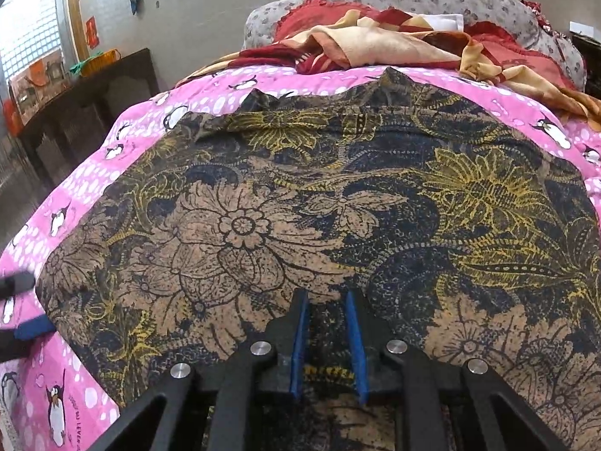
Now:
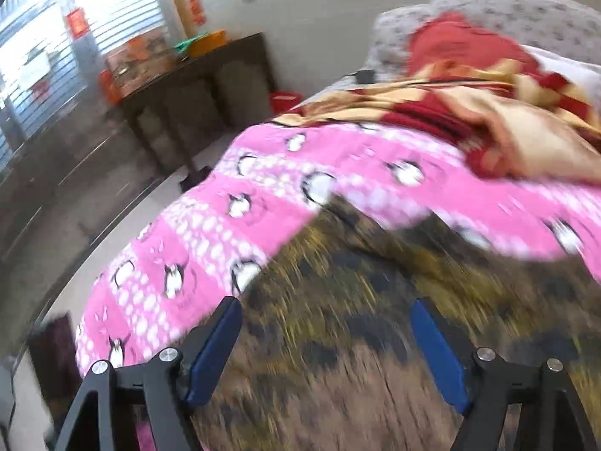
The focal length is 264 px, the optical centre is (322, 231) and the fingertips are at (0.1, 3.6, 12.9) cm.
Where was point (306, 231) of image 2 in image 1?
[160, 141]
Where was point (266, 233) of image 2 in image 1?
[131, 158]
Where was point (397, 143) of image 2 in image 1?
[241, 74]
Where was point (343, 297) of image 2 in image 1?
[185, 163]
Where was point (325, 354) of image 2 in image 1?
[166, 203]
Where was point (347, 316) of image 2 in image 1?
[186, 172]
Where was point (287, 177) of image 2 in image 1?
[154, 122]
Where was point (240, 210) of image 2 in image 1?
[115, 154]
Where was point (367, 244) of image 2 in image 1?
[207, 129]
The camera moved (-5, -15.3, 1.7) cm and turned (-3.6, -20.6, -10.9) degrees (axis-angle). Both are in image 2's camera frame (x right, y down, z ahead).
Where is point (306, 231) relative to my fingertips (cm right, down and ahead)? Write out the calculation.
In image 1: (160, 141)
Lens distortion: too large to triangulate
Depth ≈ 28.5 cm
Right of the camera = (x - centre x) × depth / focal length = (306 - 322) × 28.5 / 264 = -1.7 cm
Down from the camera = (y - centre y) × depth / focal length = (231 - 231) × 28.5 / 264 = 0.0 cm
Offset = (right, down, depth) - fingertips = (-1.7, 0.0, 28.5) - (0.1, 3.6, 12.9) = (-1.8, -3.6, 15.6) cm
Between the fingers? no
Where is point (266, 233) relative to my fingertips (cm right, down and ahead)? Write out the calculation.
In image 1: (131, 158)
Lens distortion: too large to triangulate
Depth ≈ 31.8 cm
Right of the camera ≈ -6.9 cm
Down from the camera ≈ 0.3 cm
Offset = (right, down, depth) - fingertips = (-6.9, 0.3, 31.8) - (0.1, 3.6, 12.9) = (-7.0, -3.3, 18.9) cm
Between the fingers? no
